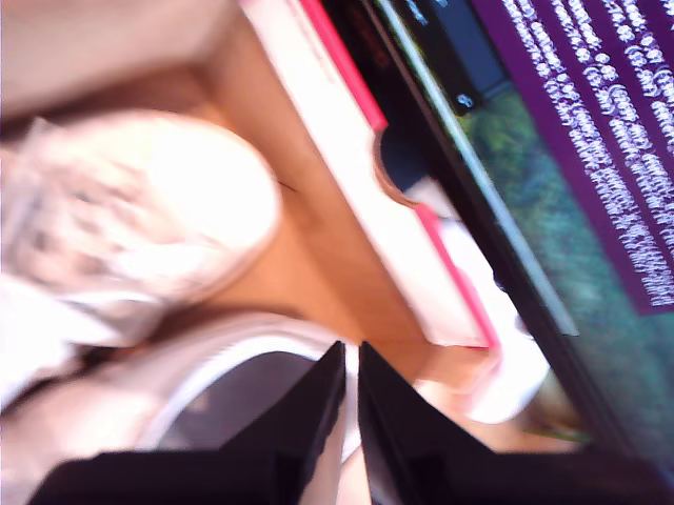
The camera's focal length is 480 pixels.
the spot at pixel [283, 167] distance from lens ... 0.280m.
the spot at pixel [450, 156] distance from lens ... 0.239m.
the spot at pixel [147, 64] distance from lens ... 0.256m.
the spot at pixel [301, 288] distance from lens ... 0.305m.
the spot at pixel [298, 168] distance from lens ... 0.271m.
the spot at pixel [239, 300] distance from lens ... 0.282m.
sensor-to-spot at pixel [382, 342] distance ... 0.302m.
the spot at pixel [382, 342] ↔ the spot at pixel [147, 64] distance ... 0.209m.
